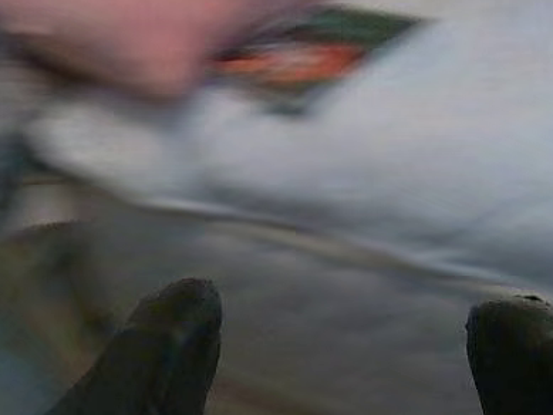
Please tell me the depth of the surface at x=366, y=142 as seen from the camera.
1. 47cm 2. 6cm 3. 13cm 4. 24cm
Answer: 1
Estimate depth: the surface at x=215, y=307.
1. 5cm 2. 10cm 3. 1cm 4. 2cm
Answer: 2
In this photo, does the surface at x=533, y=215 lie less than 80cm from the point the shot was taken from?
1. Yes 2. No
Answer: 1
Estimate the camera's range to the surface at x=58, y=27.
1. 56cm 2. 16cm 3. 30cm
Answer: 1
